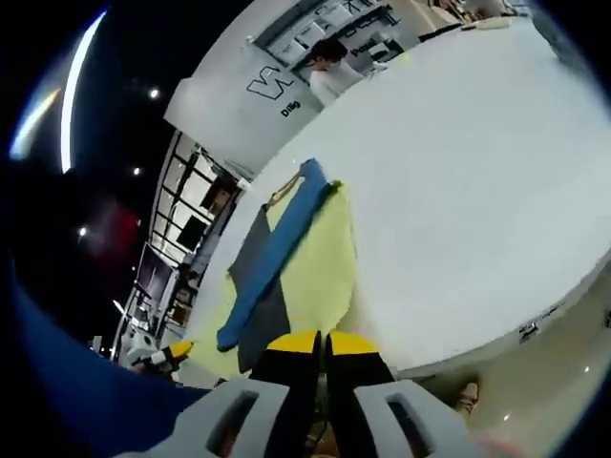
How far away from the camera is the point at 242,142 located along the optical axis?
260.6cm

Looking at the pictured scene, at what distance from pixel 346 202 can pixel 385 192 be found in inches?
2.23

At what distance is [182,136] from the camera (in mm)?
2988

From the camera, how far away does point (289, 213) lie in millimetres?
342

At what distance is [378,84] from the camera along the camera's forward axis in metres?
0.50

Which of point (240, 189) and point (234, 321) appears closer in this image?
point (234, 321)

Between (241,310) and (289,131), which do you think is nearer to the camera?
(241,310)

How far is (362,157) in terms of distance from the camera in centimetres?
28.8

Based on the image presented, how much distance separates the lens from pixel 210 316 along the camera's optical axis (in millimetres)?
451

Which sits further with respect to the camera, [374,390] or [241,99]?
[241,99]

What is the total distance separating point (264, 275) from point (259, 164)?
2.94 m

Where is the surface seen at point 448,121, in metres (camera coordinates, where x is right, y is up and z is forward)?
(0.160, 0.144, 0.177)

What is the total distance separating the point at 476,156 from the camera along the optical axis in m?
0.13

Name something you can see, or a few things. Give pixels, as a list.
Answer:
- blue band (277,246)

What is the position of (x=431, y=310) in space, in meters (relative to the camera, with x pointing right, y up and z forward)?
(0.072, -0.045, 0.107)

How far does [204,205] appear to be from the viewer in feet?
12.61

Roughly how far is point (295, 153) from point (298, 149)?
2.2cm

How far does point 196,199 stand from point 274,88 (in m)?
3.17
